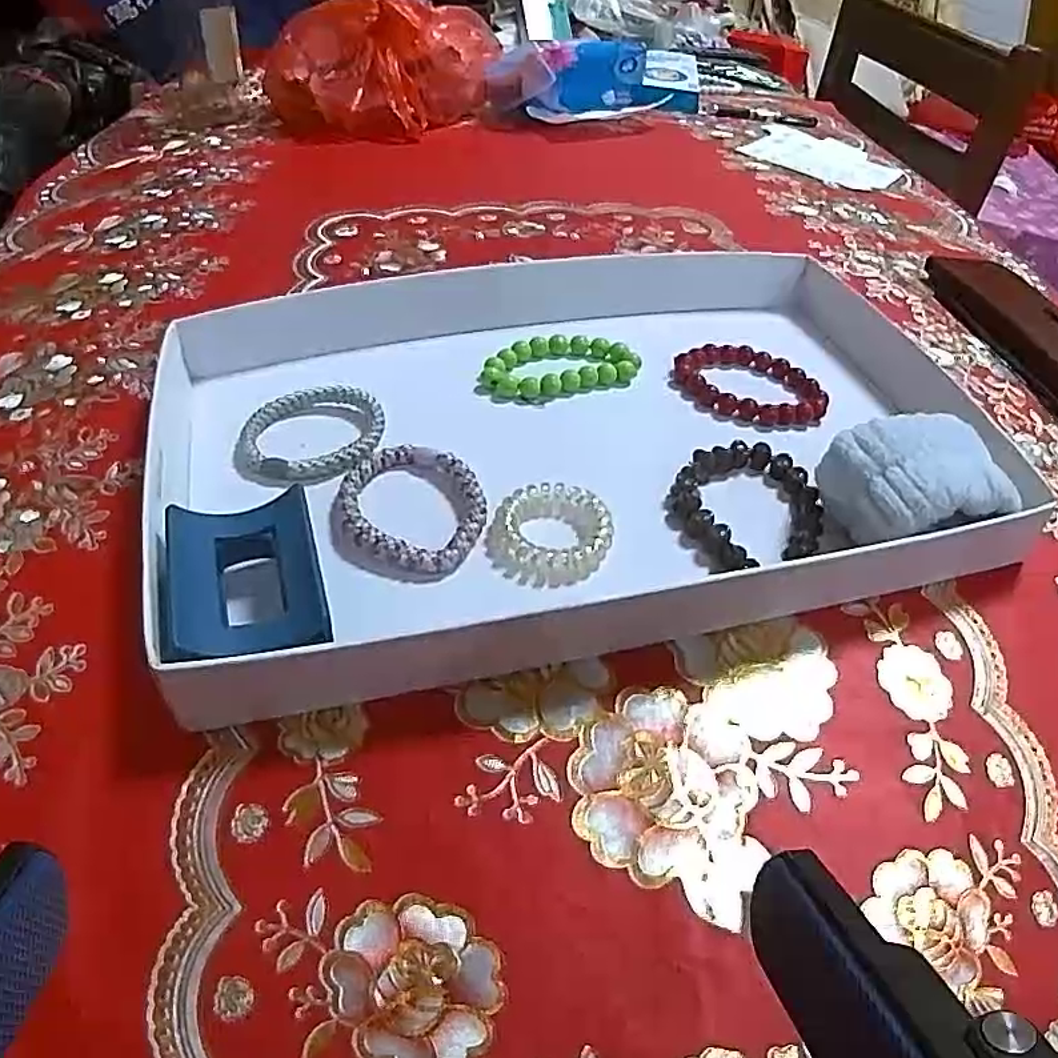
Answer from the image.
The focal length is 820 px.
<question>Which is farther away in this picture, the white shallow tray or the blue clip?</question>
<answer>The white shallow tray lies farther out.</answer>
<question>Edge to edge, how wide is the blue clip? [millimetres]</question>
<answer>I'd estimate 49 mm.</answer>
<question>From the white shallow tray at <408, 343>, how far is the blue clip at <201, 548>? [millimetres]</question>
<answer>It's about 178 mm.</answer>
